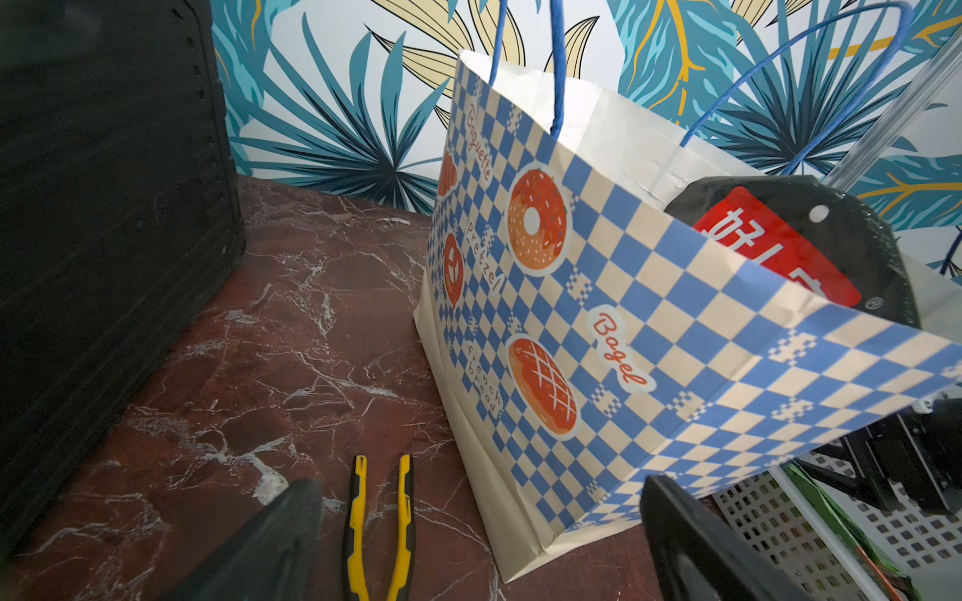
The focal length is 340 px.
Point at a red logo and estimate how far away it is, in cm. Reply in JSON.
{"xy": [739, 222], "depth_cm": 22.1}
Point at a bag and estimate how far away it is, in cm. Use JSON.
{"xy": [626, 355], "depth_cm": 13.2}
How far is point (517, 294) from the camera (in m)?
0.185
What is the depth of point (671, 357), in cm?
11.8
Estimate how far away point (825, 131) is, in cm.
61.4
